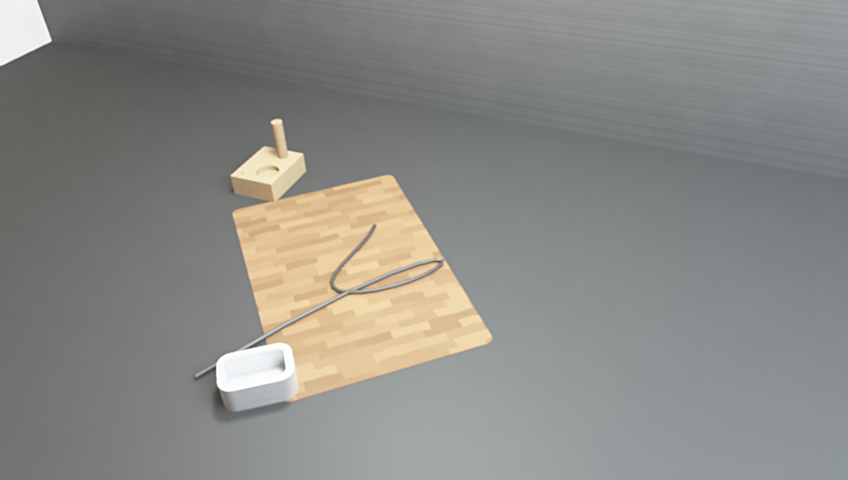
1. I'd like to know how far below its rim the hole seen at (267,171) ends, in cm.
0.9
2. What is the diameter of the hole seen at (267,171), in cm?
3.6
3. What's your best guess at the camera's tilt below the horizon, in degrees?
37
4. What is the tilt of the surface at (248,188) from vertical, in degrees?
0
